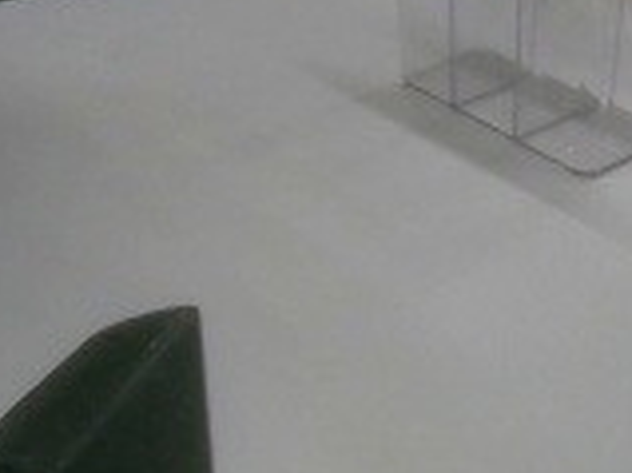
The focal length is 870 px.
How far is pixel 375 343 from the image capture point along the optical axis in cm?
27.4

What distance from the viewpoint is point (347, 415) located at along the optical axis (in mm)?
251

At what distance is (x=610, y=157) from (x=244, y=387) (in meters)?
0.18

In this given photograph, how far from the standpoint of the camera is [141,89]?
436mm

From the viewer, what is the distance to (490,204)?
0.33m

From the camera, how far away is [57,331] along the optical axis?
294 millimetres

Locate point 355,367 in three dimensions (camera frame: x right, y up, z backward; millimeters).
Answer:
(13, -41, -266)

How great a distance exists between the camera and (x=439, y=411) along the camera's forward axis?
24.8cm

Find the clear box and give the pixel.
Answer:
(554, 1)

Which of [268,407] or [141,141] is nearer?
[268,407]

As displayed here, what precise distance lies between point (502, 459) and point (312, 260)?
0.11m

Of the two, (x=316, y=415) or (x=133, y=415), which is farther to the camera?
(x=316, y=415)

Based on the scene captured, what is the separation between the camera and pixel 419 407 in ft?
0.82

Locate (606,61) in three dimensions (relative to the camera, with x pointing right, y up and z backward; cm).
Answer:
(11.0, 6.6, -32.0)

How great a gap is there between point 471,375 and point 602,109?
0.14 m

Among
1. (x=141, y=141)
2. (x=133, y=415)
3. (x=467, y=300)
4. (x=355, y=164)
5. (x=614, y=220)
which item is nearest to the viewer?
(x=133, y=415)

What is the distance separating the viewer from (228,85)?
43.3 cm

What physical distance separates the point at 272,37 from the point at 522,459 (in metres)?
0.31
